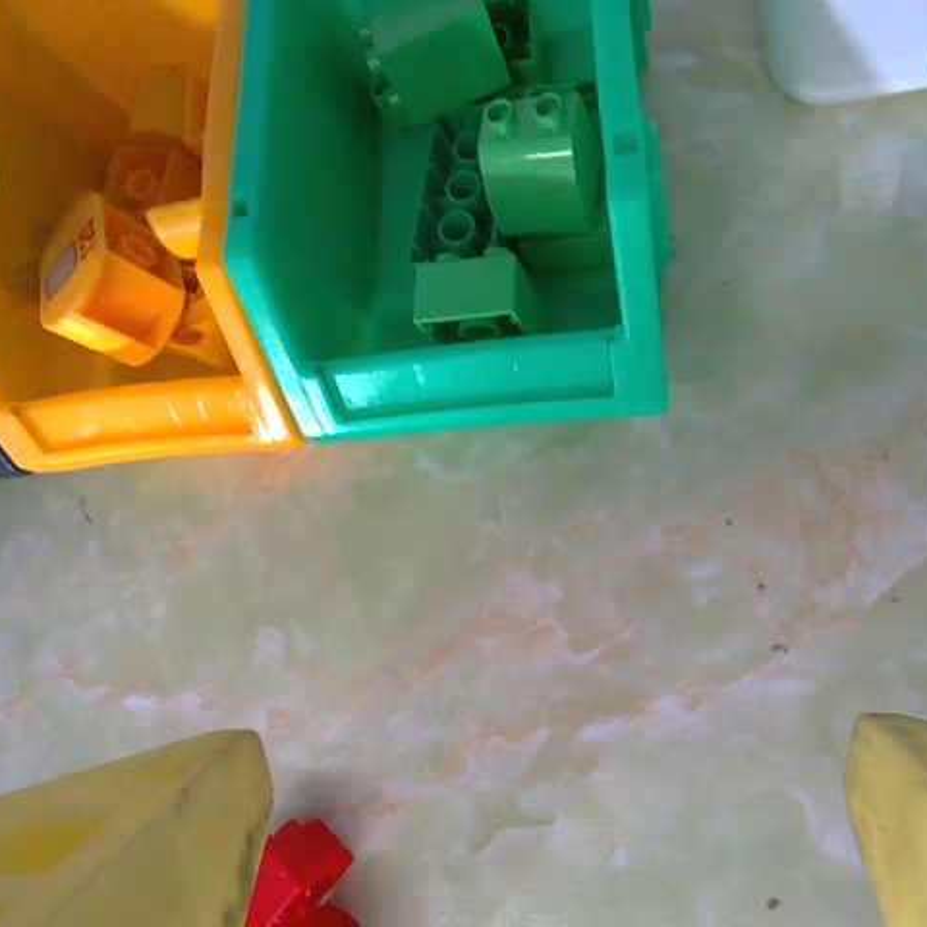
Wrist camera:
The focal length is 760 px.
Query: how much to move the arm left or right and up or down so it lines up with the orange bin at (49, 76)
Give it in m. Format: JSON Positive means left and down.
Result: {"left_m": 0.197, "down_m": -0.088}
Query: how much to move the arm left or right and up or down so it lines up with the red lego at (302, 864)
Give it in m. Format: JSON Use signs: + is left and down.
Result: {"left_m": 0.076, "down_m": 0.136}
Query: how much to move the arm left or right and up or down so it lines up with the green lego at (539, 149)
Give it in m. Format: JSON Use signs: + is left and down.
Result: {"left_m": 0.003, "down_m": -0.064}
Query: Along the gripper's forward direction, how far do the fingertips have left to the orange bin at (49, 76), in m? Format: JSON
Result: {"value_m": 0.263}
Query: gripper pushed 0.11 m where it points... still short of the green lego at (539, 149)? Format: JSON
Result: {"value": true}
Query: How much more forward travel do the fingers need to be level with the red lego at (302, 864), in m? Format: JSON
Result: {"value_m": 0.088}
